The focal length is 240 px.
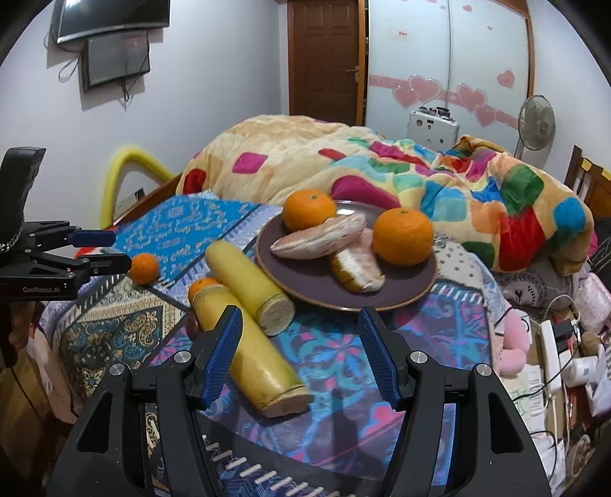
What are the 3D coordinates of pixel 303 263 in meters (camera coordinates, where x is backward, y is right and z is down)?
(-0.240, 0.005, 0.010)

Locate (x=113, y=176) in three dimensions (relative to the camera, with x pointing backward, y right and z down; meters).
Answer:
(-0.897, -0.960, -0.398)

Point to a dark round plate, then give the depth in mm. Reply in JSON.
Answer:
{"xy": [306, 285], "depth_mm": 212}

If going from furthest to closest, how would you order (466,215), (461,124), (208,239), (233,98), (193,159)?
(233,98) → (461,124) → (193,159) → (466,215) → (208,239)

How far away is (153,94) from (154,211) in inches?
47.78

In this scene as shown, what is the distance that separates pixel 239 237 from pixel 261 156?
0.405 m

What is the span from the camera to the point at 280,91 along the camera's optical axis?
2320mm

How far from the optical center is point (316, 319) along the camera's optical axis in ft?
0.638

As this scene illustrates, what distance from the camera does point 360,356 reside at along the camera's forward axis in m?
0.166

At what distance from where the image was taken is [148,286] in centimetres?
22.5

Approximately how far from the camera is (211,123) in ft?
5.048

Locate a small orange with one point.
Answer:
(201, 285)

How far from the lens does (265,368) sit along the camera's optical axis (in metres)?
0.129

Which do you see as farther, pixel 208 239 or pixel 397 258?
pixel 208 239

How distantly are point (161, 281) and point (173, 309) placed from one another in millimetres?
49

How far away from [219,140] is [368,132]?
61.9cm

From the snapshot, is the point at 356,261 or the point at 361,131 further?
the point at 361,131

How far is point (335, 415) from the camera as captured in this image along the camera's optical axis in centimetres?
13.0

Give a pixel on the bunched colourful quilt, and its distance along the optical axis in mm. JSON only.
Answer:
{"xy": [438, 179], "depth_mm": 510}

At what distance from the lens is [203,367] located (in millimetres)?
70
